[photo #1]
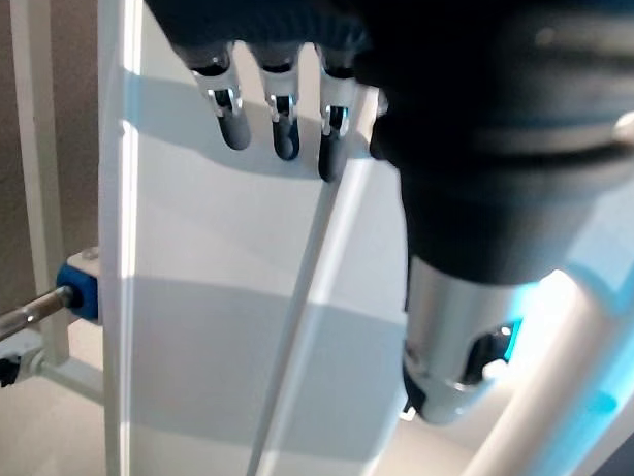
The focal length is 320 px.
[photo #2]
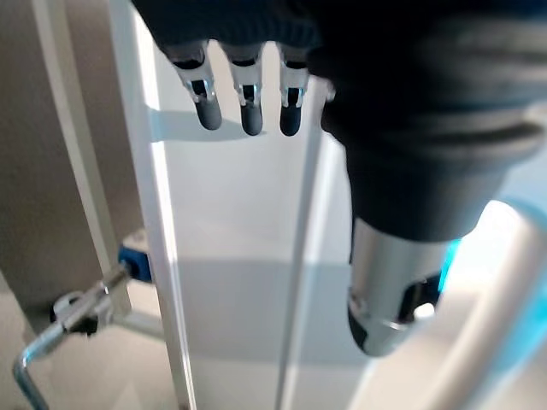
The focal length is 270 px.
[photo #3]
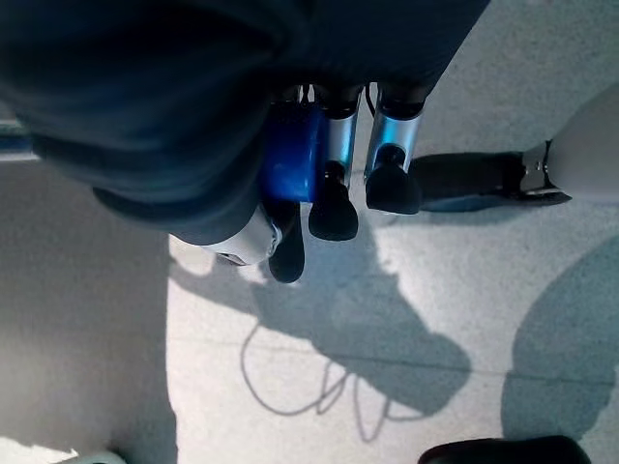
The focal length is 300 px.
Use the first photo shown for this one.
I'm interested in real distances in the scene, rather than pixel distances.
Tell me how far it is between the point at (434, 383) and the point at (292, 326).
12.3 cm
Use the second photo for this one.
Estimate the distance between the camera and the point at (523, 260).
14.1 cm
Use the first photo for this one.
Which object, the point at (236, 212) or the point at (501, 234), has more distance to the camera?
the point at (236, 212)
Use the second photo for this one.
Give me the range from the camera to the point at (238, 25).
6.1 cm
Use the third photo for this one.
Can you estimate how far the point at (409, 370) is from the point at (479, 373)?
9.3 cm
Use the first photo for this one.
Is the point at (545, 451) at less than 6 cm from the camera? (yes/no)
no
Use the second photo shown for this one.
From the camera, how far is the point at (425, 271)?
6.2 cm
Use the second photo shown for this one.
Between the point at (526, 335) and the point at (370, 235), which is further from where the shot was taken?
the point at (526, 335)
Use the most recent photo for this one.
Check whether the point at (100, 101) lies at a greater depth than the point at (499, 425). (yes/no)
no
